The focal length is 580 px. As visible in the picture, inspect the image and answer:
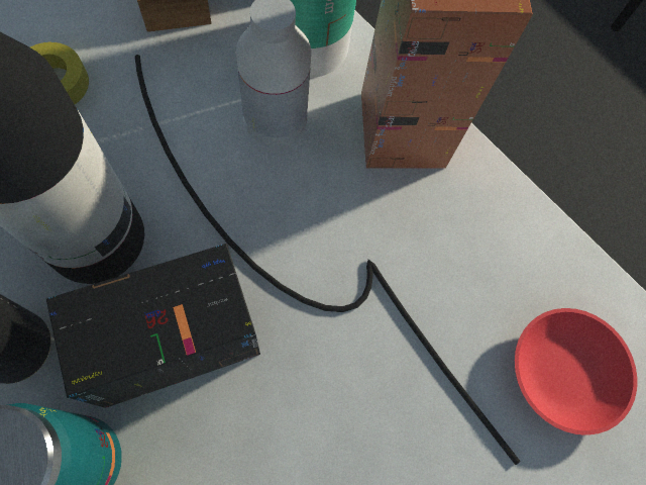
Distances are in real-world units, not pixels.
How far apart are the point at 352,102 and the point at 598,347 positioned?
0.284m

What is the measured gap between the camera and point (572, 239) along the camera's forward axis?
481 mm

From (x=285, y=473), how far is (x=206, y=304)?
0.138m

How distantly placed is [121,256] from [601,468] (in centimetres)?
38.2

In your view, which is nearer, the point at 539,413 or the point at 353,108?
the point at 539,413

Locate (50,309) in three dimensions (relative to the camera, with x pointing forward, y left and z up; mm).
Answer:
(354, 166, -41)

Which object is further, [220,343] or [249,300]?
[249,300]

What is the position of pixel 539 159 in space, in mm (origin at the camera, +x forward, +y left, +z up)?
(1495, -559, 215)

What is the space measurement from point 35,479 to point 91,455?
0.182 feet

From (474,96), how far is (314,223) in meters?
0.158

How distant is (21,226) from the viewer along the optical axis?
0.332 metres

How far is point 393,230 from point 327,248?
0.056 meters

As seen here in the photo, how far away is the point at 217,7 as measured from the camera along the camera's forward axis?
540mm

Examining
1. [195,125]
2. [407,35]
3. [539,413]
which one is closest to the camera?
[407,35]

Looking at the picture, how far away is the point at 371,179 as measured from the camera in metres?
0.488

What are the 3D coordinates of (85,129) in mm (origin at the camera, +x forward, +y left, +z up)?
(323, 133, 63)

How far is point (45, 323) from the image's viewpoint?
430 mm

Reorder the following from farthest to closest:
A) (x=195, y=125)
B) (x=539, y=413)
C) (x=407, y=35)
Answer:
(x=195, y=125)
(x=539, y=413)
(x=407, y=35)

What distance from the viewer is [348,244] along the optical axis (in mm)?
467

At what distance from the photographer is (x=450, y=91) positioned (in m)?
0.390

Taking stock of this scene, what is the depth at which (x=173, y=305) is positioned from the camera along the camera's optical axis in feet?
1.179

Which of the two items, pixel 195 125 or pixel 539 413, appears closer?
pixel 539 413

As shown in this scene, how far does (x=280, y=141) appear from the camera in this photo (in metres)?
0.487
